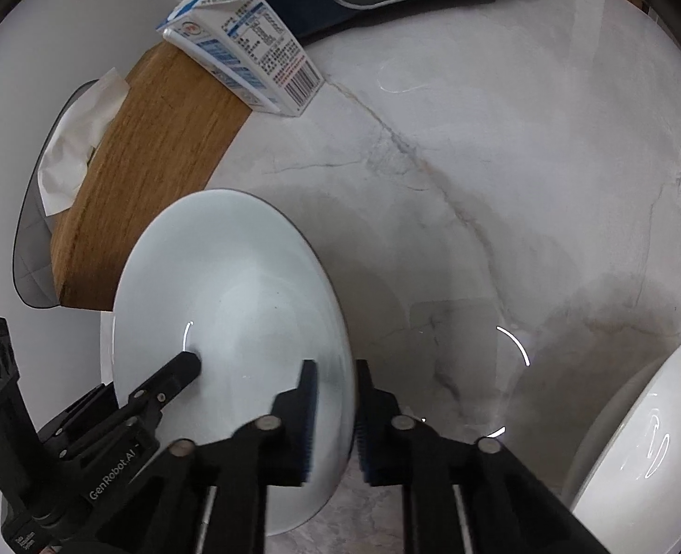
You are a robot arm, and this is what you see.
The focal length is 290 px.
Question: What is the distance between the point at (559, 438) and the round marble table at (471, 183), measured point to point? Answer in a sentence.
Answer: My estimate is 14.1 centimeters.

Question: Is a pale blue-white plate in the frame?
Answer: Yes.

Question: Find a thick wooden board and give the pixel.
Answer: (145, 169)

